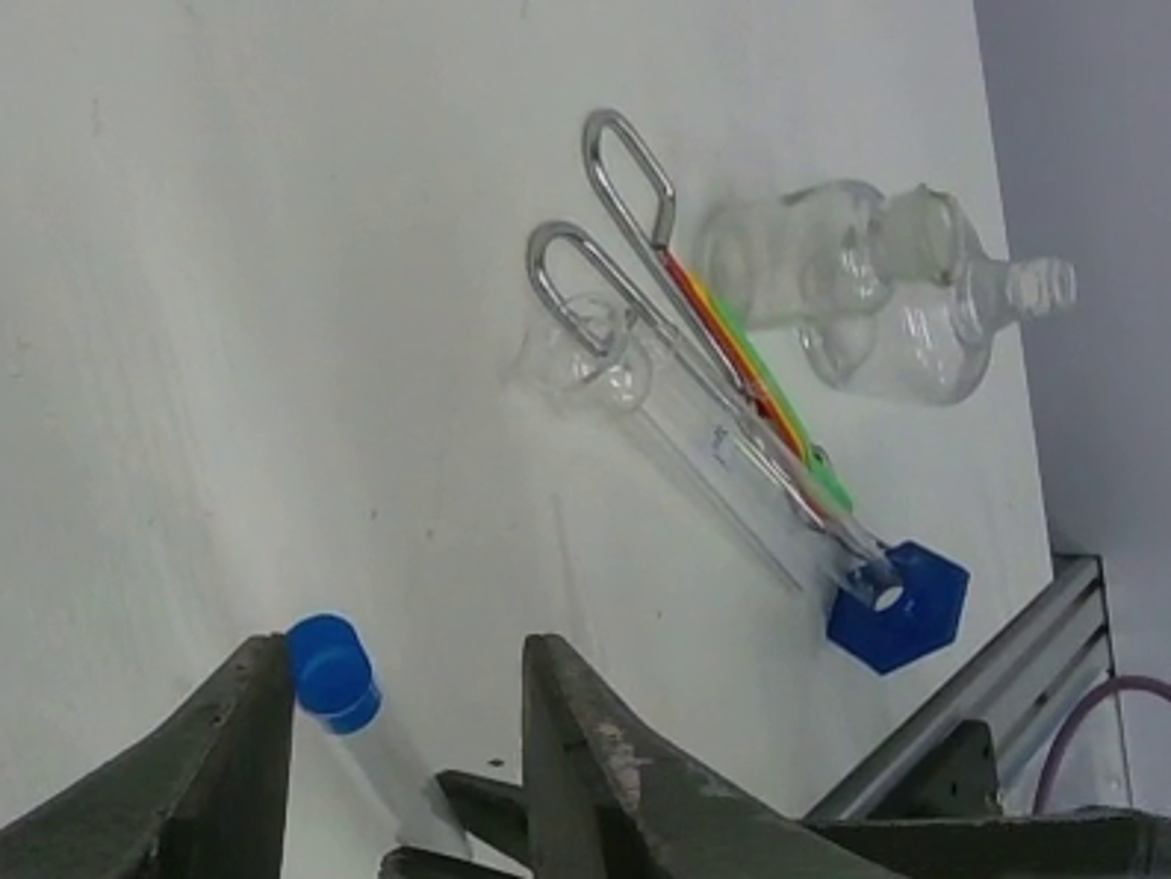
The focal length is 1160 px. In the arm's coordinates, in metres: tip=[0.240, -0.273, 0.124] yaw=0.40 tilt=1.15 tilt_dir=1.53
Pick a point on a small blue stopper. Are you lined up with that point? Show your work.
Small blue stopper: at (331, 668)
Spot straight below the gripper: (17, 647)
Gap right in the picture ≈ 0.007 m
Gap up in the picture ≈ -0.002 m
Picture right, in the arm's axes = (cos(yaw), sin(yaw)) = (cos(0.40), sin(0.40)) = (0.921, 0.389)
Picture up, in the arm's axes = (-sin(yaw), cos(yaw)) = (-0.389, 0.921)
Move = gap right × picture right + gap up × picture up = 0.007 × (0.921, 0.389) + (-0.002) × (-0.389, 0.921) = (0.007, 0.001) m
Target = tip + move = (0.240, -0.273) + (0.007, 0.001) = (0.247, -0.272) m
Distance to move = √(0.007² + 0.001²) = 0.007 m
Lined up (within 0.02 m)? 0.007 < 0.02, so yes
